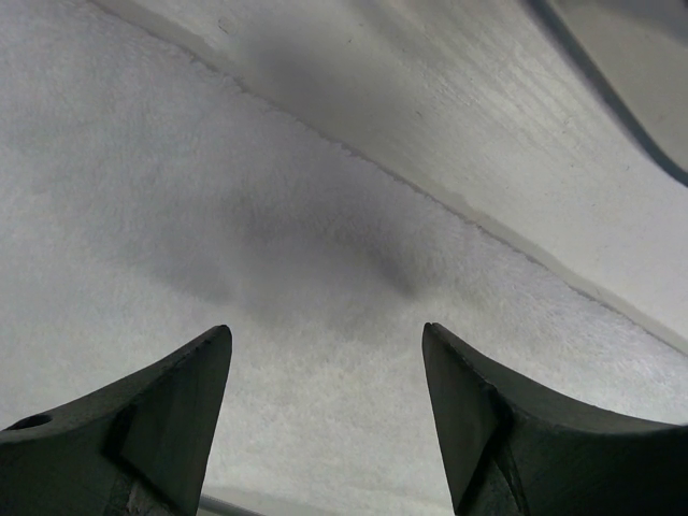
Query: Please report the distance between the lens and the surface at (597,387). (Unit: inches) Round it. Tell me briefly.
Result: The z-distance from the camera to the surface at (597,387) is 8 in.
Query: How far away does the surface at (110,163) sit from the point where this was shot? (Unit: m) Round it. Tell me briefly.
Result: Measured from the camera, the surface at (110,163) is 0.13 m away.
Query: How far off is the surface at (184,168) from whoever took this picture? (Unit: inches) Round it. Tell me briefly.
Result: Relative to the camera, the surface at (184,168) sits at a depth of 5 in.
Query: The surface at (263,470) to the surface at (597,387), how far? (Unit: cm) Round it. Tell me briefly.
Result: The distance of the surface at (263,470) from the surface at (597,387) is about 17 cm.
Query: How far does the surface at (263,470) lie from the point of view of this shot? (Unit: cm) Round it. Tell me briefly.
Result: The z-distance from the camera to the surface at (263,470) is 21 cm.
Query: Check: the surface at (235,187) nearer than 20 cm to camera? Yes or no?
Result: Yes.
